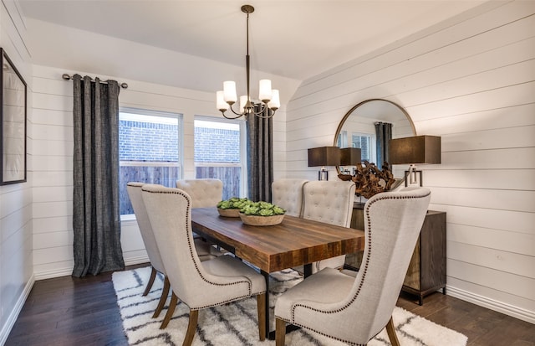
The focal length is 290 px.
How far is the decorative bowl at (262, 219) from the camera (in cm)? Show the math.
Edges: (240, 217), (283, 218)
Real size ≈ 31.6 cm
Size in the image = sqrt((283 - 240)^2 + (218 - 217)^2) = 43 px
Depth = focal length * real size / size in the image = 290 * 31.6 / 43 = 213.1 cm
